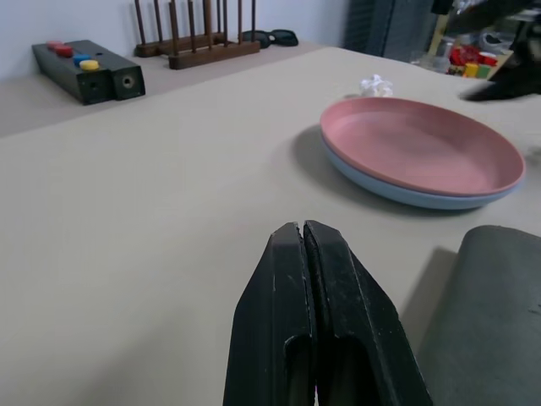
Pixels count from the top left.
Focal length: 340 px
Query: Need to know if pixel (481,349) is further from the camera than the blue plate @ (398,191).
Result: No
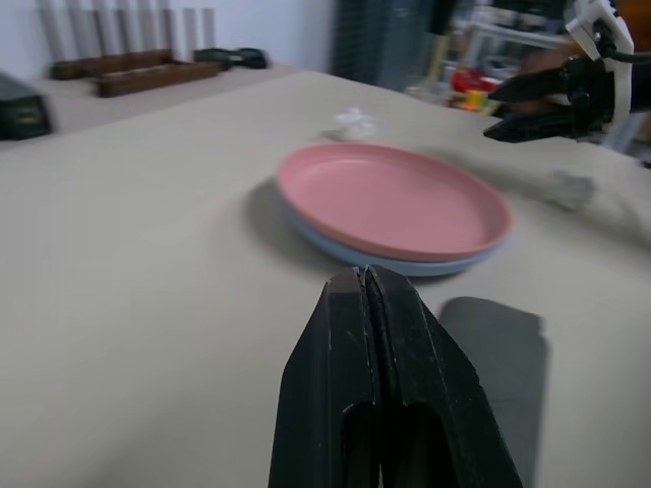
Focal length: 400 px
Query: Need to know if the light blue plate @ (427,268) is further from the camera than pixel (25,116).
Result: No
